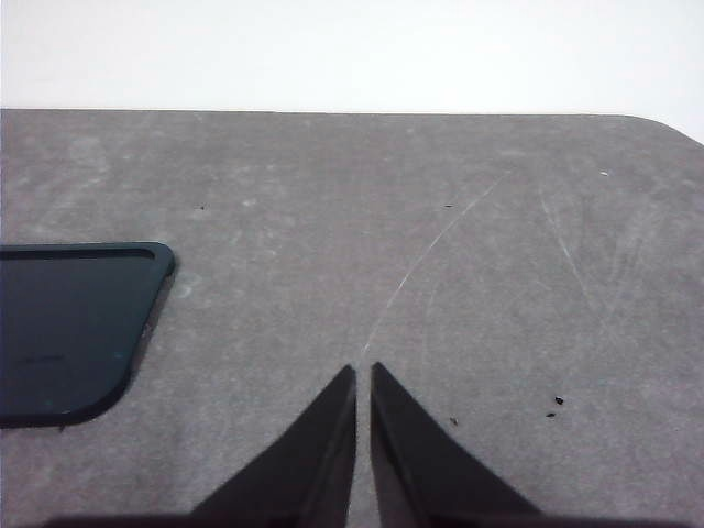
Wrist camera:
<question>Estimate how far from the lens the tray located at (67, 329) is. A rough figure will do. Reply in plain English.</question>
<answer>About 302 mm.</answer>
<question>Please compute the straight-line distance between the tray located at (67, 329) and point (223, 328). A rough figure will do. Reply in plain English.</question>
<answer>About 92 mm.</answer>
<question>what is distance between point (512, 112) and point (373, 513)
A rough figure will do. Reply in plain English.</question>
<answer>About 627 mm apart.</answer>
